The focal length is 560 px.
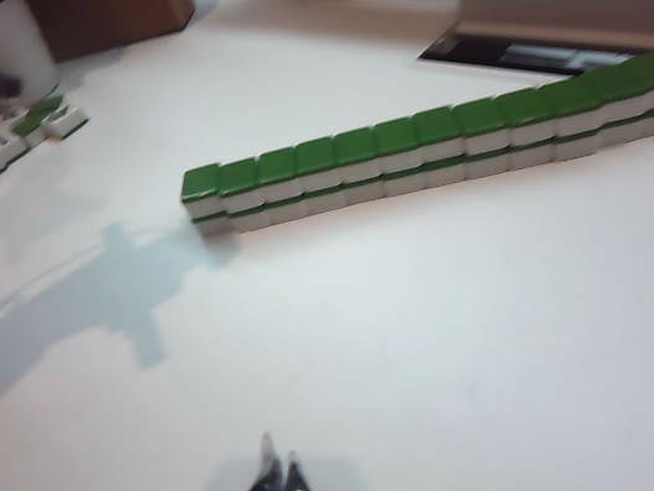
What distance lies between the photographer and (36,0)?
0.845 meters

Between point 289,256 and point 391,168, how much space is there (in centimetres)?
10.6

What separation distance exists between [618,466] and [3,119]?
0.794m

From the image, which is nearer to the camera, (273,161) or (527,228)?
(527,228)

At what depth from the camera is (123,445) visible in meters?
0.359

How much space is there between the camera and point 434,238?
414 millimetres

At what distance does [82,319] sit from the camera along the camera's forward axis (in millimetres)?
455

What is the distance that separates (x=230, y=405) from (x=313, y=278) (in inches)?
4.32

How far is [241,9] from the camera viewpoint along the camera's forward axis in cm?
87.2

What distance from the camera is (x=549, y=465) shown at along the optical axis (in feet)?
0.921

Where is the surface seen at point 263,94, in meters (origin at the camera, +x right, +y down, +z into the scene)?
(-0.073, -0.175, 0.651)

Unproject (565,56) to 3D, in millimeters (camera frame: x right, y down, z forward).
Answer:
(231, -183, 542)

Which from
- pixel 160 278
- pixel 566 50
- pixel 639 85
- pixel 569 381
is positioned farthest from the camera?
pixel 566 50

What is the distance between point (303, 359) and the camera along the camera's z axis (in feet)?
1.206

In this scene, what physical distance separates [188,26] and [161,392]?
0.674 metres

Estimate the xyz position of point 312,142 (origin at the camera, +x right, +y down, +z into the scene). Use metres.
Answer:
(-0.012, -0.085, 0.467)

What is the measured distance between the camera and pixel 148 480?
1.103 ft

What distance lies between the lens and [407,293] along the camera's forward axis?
38.4 centimetres

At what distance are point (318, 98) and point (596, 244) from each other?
345 mm

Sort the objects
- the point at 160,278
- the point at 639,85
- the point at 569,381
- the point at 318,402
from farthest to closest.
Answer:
the point at 160,278 → the point at 639,85 → the point at 318,402 → the point at 569,381

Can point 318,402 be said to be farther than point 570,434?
Yes

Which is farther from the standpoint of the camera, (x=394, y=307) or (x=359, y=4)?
(x=359, y=4)

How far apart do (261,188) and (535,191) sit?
21.1cm
